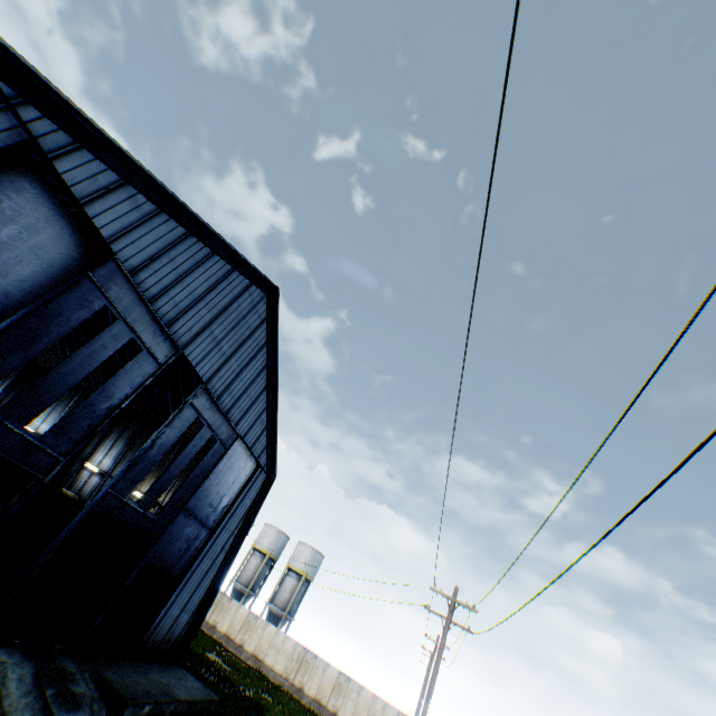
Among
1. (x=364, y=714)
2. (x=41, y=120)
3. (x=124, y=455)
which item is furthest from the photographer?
(x=364, y=714)

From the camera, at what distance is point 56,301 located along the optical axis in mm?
10758

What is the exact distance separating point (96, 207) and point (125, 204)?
95cm

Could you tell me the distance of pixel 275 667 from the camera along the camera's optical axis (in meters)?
34.8

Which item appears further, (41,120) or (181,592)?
(181,592)

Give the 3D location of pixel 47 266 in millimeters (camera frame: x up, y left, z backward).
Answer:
(2770, 9431, -10875)

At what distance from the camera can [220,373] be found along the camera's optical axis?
17.9m

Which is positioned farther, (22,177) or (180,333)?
(180,333)

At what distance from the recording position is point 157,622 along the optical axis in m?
18.3

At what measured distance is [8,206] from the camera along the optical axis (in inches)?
384

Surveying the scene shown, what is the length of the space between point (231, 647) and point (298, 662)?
720 cm

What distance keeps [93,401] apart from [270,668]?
3636 centimetres

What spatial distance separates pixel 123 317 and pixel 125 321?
22 cm

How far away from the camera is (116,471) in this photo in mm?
27641

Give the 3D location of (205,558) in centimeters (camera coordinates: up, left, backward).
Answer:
(-1153, 876, -2055)

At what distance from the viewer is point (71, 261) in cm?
1139

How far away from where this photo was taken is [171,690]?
16.2 metres

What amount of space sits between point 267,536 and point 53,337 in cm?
4544

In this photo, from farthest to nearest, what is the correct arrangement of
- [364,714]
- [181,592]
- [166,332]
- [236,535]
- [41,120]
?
[364,714], [236,535], [181,592], [166,332], [41,120]

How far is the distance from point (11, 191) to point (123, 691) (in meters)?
17.5

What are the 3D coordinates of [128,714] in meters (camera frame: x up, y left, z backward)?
(-13.15, 8.48, -13.21)

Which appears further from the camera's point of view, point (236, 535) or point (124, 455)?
point (124, 455)

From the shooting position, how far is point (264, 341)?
2044 centimetres
